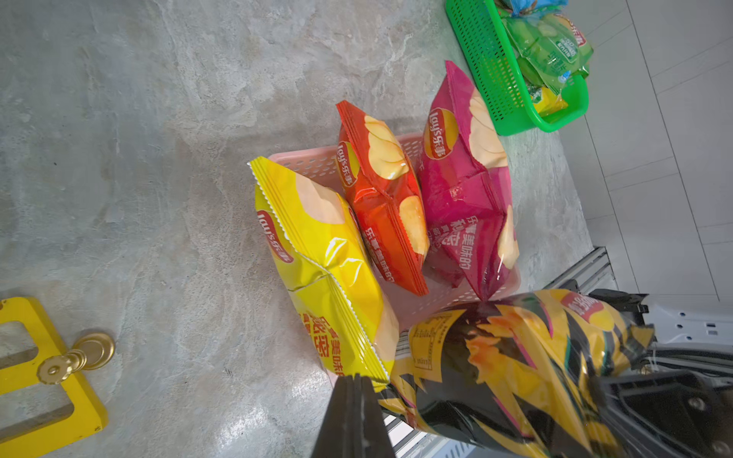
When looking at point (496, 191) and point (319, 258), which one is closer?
point (319, 258)

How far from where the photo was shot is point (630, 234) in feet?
2.217

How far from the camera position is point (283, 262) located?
0.190 metres

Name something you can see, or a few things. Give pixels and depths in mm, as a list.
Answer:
- black-and-yellow bag (508, 357): 166 mm

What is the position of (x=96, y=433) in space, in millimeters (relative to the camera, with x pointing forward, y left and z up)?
(237, 242, -168)

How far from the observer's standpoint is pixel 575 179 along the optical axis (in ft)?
2.418

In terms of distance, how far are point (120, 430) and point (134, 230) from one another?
18.3 centimetres

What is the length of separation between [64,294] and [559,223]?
88.4 cm

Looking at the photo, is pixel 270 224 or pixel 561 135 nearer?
pixel 270 224

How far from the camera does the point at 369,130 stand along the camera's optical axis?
0.232m

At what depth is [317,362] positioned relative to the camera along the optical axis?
1.090ft

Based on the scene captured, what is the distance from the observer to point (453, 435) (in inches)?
8.22

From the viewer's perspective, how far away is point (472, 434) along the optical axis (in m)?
0.192

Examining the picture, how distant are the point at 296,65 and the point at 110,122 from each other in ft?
0.787

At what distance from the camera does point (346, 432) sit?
6.6 centimetres

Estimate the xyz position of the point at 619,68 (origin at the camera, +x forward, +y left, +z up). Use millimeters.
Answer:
(613, -629, 386)

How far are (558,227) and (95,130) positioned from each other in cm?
86.4

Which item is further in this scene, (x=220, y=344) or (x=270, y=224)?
(x=220, y=344)
